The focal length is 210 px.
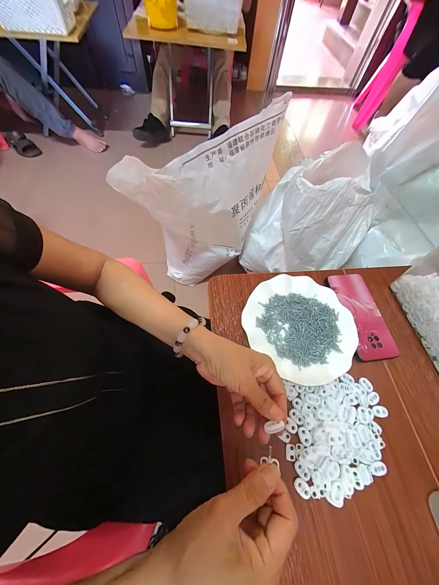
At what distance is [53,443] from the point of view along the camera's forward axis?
1.018 feet

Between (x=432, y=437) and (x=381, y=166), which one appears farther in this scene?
(x=381, y=166)

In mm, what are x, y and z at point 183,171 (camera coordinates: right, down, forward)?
(-88, -293, 510)

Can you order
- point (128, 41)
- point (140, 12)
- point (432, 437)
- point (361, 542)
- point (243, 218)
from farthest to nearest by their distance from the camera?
point (128, 41) → point (140, 12) → point (243, 218) → point (432, 437) → point (361, 542)

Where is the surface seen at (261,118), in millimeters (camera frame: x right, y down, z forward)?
(105, -431, 520)

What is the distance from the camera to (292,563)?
0.243 metres

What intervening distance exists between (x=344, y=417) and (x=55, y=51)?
2.129m

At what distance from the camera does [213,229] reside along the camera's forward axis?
28.51 inches

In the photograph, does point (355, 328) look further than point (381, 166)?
No

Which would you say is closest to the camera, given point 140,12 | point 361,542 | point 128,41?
point 361,542

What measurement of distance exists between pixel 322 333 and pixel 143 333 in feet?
1.033

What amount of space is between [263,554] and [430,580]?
24.8 centimetres

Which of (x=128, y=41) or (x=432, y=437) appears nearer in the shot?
(x=432, y=437)

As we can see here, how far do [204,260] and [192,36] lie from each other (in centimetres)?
128.6

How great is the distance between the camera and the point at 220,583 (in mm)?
161

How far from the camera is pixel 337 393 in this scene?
0.320 metres

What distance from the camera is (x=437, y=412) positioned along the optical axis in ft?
1.106

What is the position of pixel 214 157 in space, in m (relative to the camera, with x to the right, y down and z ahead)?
(-0.012, -0.336, 0.525)

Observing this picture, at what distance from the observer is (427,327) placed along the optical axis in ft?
1.212

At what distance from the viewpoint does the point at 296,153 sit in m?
1.479

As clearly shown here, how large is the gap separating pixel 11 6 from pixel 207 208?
121.4 centimetres

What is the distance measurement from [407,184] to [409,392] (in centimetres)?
76.5

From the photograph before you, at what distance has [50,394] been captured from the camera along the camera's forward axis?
33.5cm
